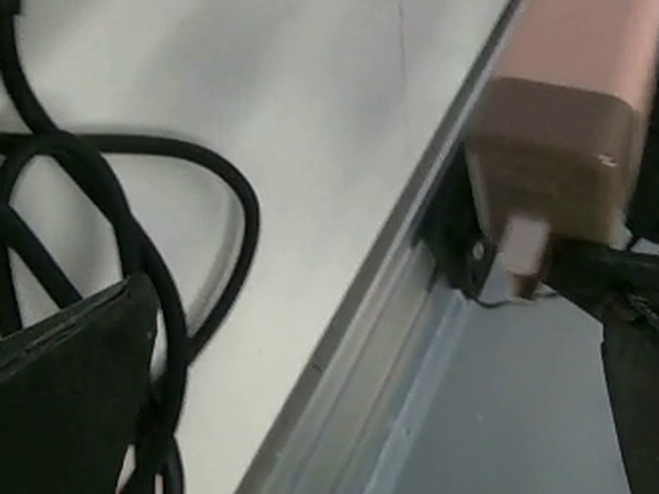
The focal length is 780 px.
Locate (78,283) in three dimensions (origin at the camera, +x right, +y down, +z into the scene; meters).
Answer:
(-0.081, 0.012, 0.263)

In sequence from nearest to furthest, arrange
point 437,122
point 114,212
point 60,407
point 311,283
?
point 60,407 < point 114,212 < point 311,283 < point 437,122

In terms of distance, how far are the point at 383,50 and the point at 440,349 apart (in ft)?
0.559

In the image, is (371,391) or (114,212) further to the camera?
(371,391)

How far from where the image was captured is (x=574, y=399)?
626 millimetres

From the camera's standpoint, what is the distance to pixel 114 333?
134 mm

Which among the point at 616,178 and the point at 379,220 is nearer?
the point at 616,178

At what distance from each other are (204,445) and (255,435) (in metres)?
0.029

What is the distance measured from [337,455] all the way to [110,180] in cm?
19.3

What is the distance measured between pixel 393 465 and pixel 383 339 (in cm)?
6.9

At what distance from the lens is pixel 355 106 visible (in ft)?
1.214

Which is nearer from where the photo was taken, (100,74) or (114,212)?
(114,212)

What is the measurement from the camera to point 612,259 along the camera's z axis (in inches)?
5.54

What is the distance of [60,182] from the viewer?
254 mm

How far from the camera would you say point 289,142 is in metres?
0.337

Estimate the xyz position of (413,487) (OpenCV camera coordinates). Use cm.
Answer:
(4.7, 13.2, 43.2)

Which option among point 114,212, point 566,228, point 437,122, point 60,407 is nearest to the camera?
point 60,407

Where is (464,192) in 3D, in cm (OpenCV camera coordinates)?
(7.7, -3.1, 43.7)

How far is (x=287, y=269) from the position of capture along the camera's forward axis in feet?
1.121

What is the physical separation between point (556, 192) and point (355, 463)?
28.1 cm

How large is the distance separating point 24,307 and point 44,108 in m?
0.061

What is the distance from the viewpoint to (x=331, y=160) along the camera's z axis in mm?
360

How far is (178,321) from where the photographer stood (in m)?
0.240
